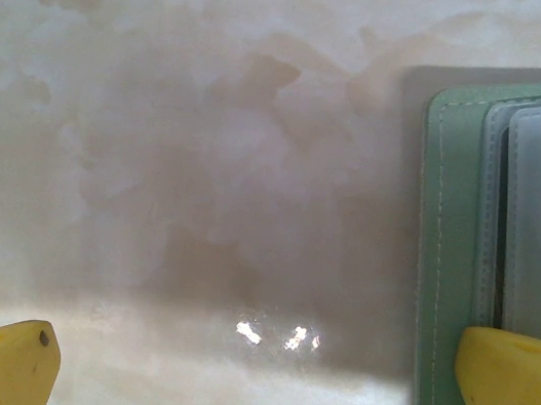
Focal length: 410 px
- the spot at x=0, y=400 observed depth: 7.3 centimetres
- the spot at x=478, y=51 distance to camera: 9.1 centimetres
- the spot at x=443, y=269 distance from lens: 9.6 centimetres
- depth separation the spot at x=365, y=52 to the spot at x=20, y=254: 2.5 centimetres
